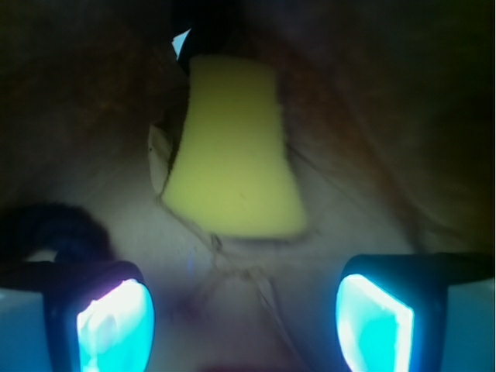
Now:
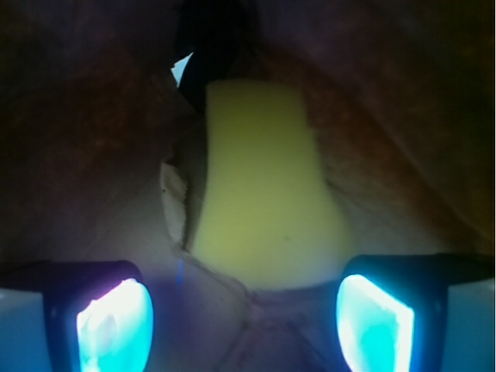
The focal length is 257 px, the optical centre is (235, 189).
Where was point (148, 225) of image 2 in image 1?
[140, 180]
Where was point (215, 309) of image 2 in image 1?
[189, 256]
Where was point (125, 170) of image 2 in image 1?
[125, 130]
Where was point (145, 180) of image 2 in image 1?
[142, 141]
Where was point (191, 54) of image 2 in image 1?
[189, 30]
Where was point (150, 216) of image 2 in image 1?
[143, 173]
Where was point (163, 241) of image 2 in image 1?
[151, 194]
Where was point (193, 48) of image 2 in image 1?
[191, 24]
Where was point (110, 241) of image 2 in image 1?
[108, 190]
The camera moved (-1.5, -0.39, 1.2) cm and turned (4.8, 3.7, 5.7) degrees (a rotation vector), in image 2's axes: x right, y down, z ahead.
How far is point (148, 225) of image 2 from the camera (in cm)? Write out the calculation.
Match in image 1: (140, 180)
Lens distortion: small
With the camera's turn undone = (140, 180) rotated by (-4.8, -3.7, -5.7) degrees = (121, 212)
Parallax in x = 121 − 148 = -27 px
Pixels from centre = 121 − 235 = -114 px
Depth = (focal length × move right − pixels from centre × move ahead) ÷ parallax = (257 × (-1.5) − (-114) × 1.2) ÷ (-27) = (-385.5 − (-136.8)) ÷ (-27) = -248.7 ÷ (-27) = 9.2 cm
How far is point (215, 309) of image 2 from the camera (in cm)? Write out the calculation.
Match in image 1: (189, 256)
Lens distortion: small
With the camera's turn undone = (189, 256) rotated by (-4.8, -3.7, -5.7) degrees = (178, 286)
Parallax in x = 178 − 215 = -37 px
Pixels from centre = 178 − 235 = -57 px
Depth = (focal length × move right − pixels from centre × move ahead) ÷ parallax = (257 × (-1.5) − (-57) × 1.2) ÷ (-37) = (-385.5 − (-68.4)) ÷ (-37) = -317.1 ÷ (-37) = 8.6 cm
